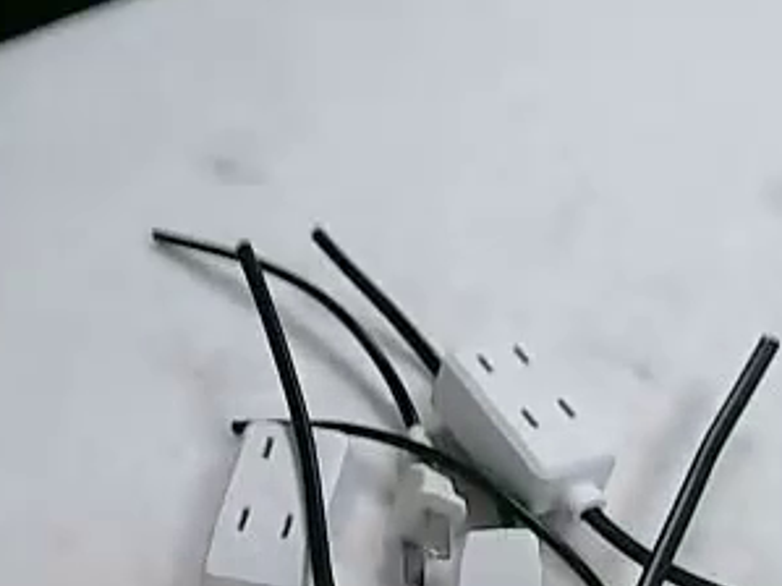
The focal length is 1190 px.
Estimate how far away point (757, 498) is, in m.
0.286
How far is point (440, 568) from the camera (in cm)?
28.6
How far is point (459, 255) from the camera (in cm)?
33.1
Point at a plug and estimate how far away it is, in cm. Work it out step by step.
Position in the image: (511, 412)
Edges: (451, 357), (604, 488)
Apparent size = sqrt((604 - 451)**2 + (488 - 357)**2) = 201 px
Actual size ~ 4.8 cm
Distance = focal length * actual size / apparent size = 1190 * 4.8 / 201 = 28.4 cm
